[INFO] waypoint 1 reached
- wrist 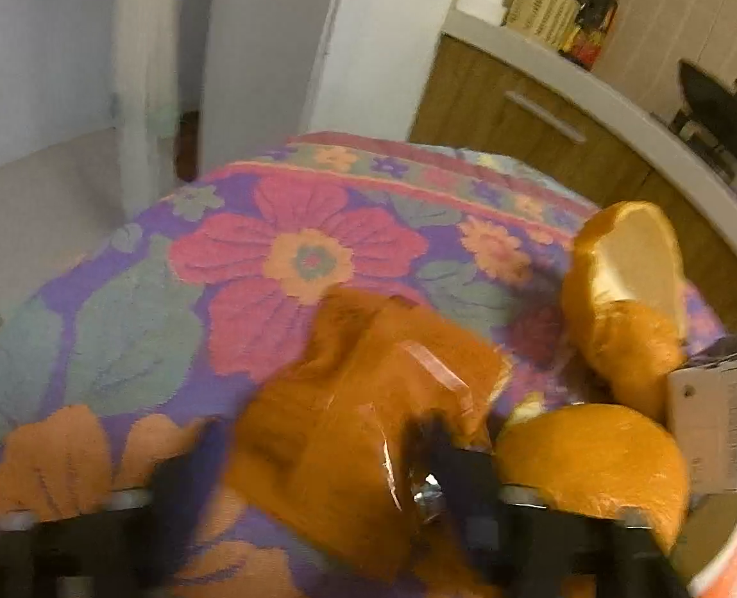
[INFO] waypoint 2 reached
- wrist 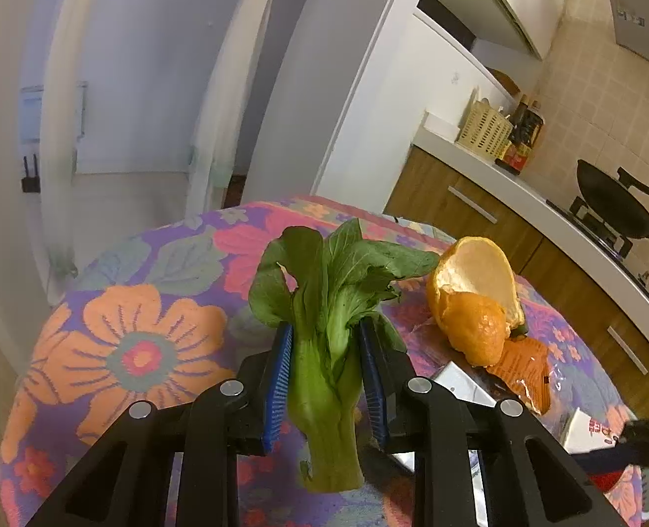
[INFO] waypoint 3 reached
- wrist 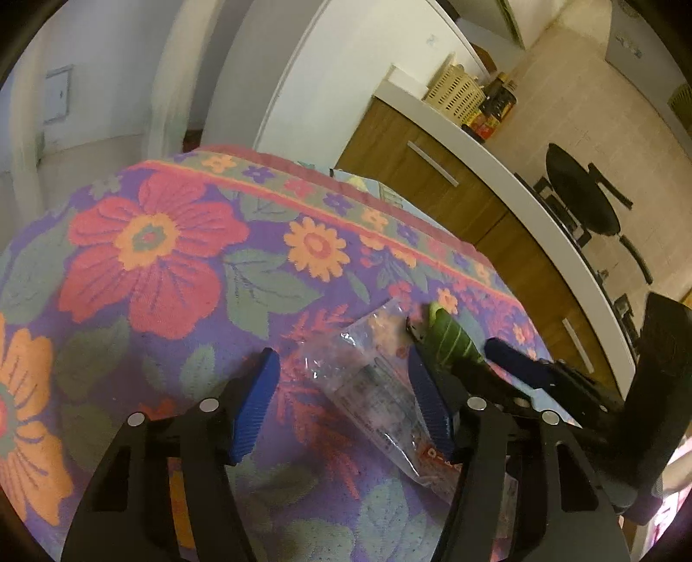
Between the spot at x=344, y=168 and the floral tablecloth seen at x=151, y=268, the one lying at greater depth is the spot at x=344, y=168.
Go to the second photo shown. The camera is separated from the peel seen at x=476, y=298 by 21 centimeters.
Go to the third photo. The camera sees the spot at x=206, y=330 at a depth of 12 centimeters.
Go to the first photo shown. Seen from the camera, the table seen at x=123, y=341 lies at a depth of 13 centimeters.
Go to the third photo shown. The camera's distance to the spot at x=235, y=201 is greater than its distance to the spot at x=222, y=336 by 6 centimeters.
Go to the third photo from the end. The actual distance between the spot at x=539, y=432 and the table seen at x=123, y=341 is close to 15 centimeters.
